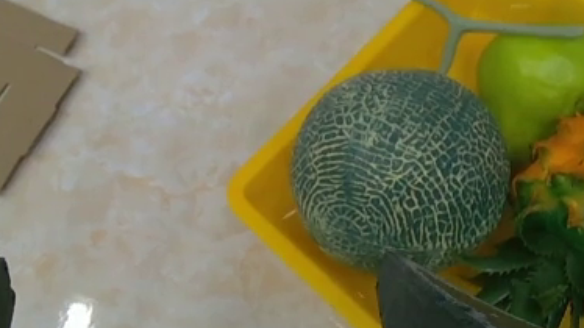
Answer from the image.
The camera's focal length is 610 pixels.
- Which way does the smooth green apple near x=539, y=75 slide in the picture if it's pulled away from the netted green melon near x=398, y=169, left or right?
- Right.
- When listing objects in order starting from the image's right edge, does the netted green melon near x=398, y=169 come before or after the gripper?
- Before.
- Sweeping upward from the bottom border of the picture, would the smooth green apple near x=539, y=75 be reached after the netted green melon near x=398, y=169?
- Yes.
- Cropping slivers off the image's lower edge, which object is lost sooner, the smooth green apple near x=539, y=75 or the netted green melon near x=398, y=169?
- The netted green melon.
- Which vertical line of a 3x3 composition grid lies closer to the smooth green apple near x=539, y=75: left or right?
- Right.
